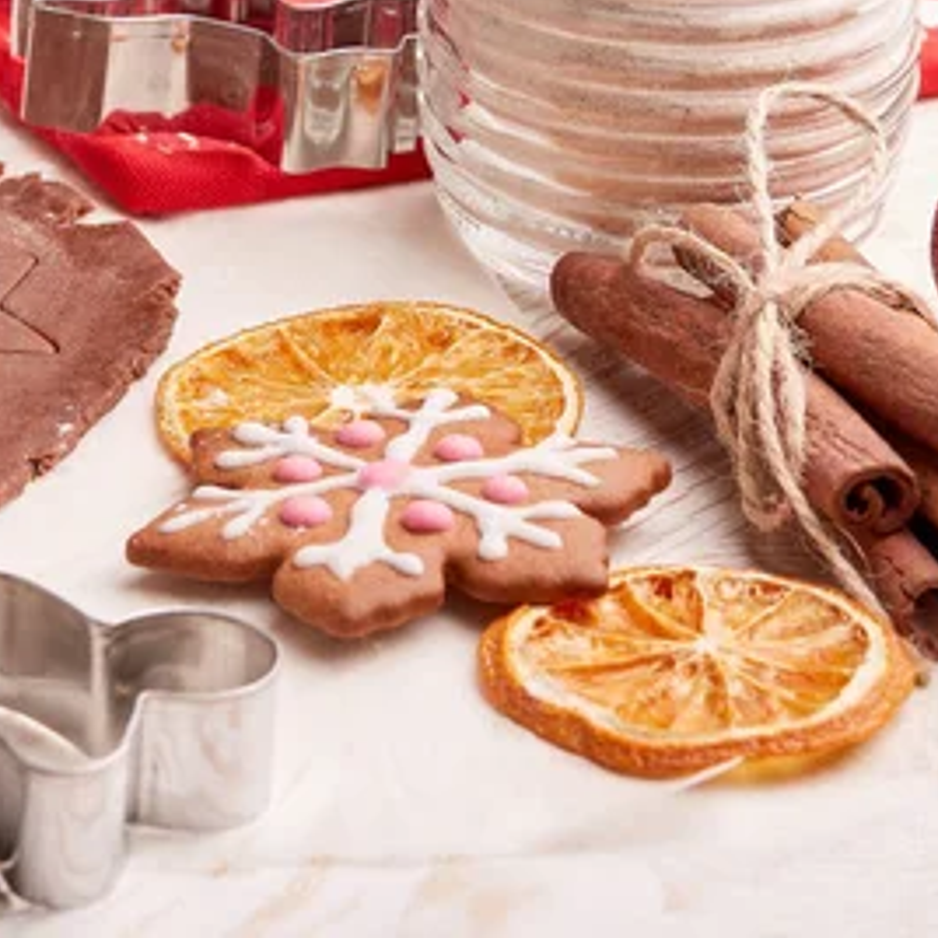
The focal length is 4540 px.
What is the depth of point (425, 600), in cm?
62.9
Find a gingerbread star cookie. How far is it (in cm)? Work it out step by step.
Position in the image: (400, 509)
Edge pixels: (127, 544), (666, 481)
Apparent size = √((666 - 127)² + (544 - 481)²) = 543 px
True size ≈ 7.7 cm
Depth = focal length × true size / apparent size = 4540 × 7.7 / 543 = 64.4 cm
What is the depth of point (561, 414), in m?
0.676
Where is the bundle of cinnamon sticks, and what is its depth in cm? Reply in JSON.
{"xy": [915, 453], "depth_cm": 64.4}
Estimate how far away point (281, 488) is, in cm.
65.1
